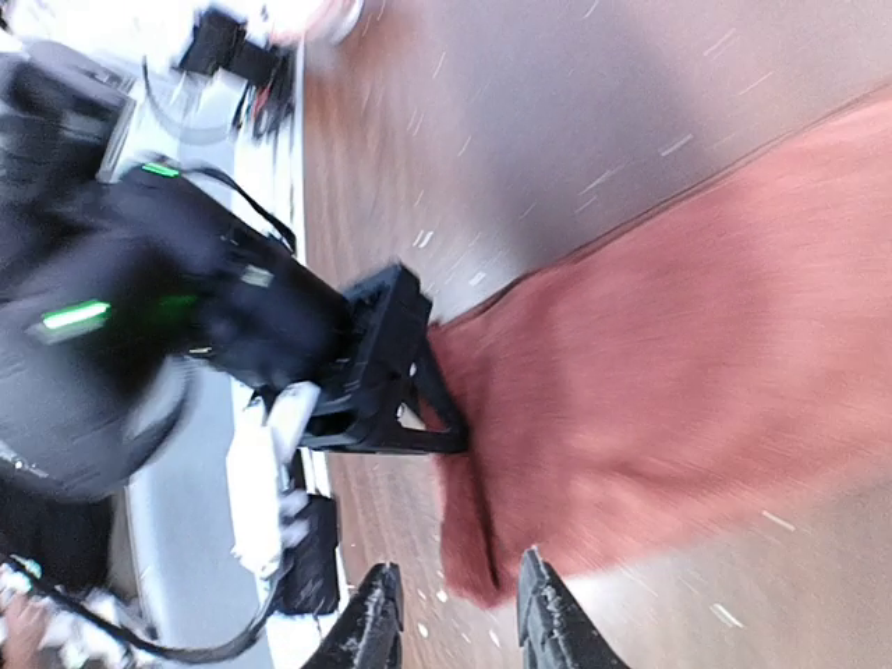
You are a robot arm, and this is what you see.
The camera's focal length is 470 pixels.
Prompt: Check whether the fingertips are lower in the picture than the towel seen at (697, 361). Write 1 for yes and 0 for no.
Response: 1

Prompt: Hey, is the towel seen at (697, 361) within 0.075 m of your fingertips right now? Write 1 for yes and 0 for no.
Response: 0

